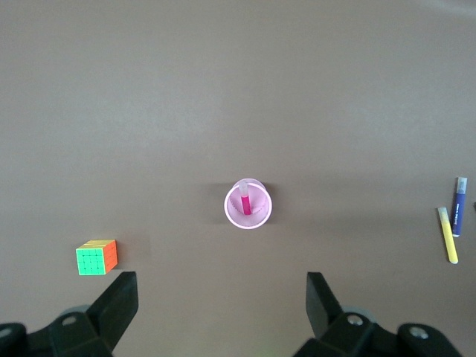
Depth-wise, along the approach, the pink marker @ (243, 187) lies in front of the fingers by 0.37 m.
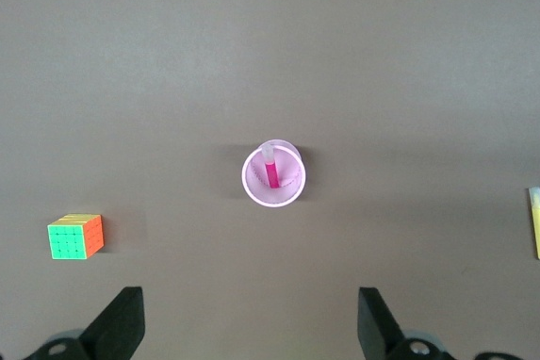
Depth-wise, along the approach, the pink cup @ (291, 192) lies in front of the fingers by 0.38 m.
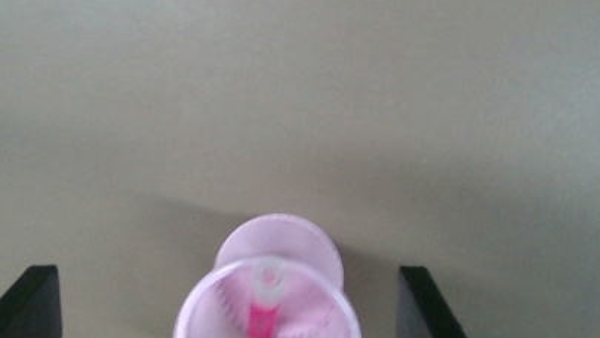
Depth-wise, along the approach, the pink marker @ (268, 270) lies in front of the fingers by 0.10 m.
